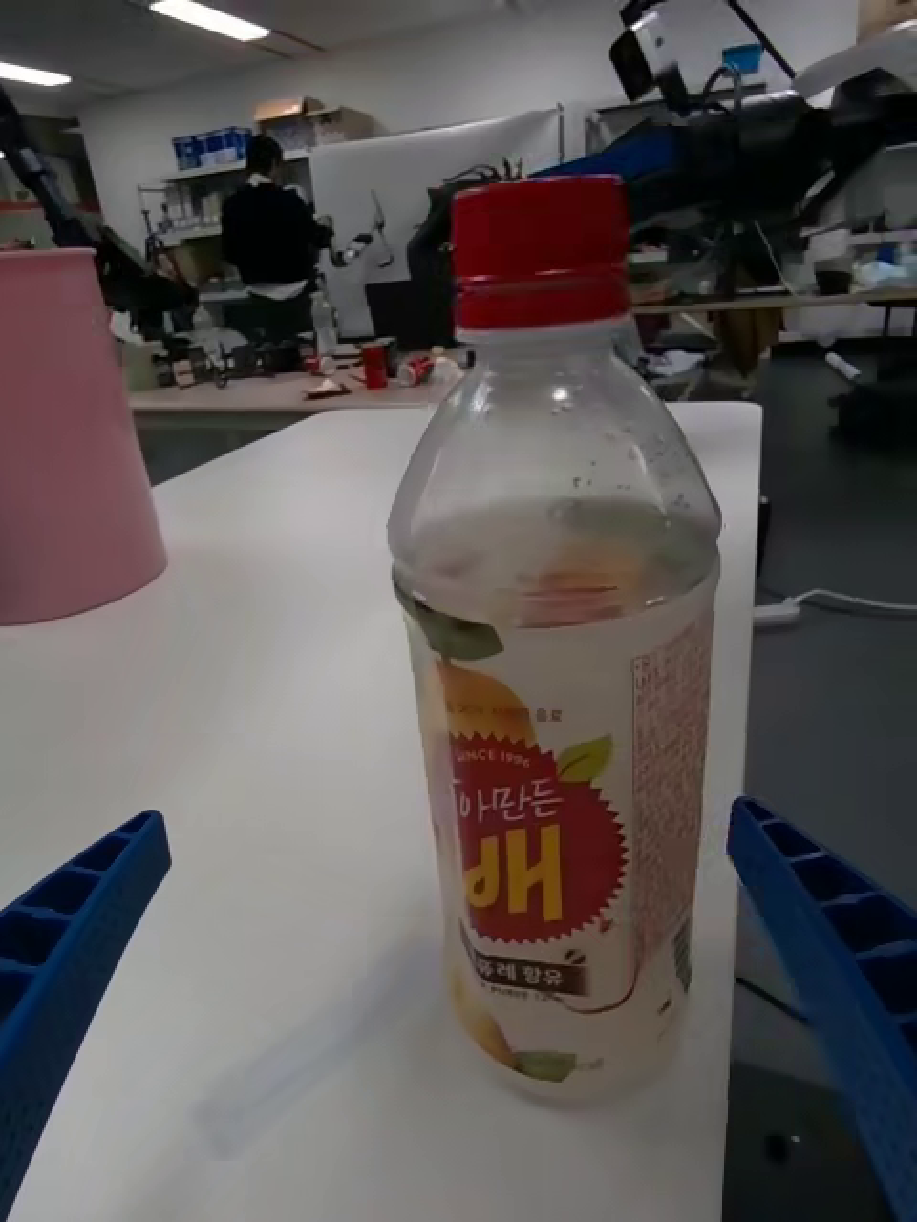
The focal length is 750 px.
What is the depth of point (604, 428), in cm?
13.2
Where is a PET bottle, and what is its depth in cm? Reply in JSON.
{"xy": [558, 650], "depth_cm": 13.7}
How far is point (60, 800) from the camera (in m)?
0.325
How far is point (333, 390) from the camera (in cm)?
178.2
